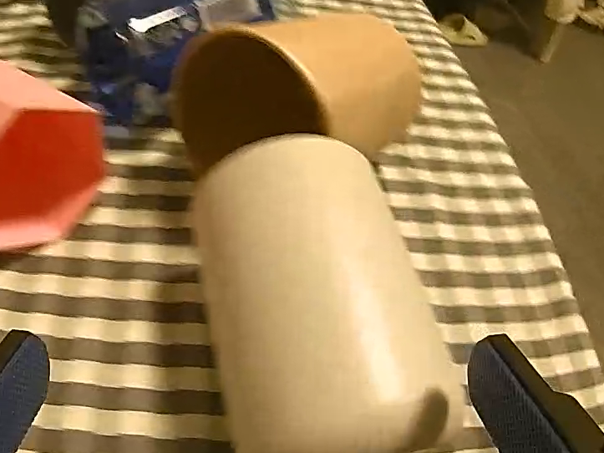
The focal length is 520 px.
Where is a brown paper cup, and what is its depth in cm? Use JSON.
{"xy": [342, 77], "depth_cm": 18.7}
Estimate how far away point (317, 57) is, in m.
0.18
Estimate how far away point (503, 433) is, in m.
0.09
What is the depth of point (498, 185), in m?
0.27
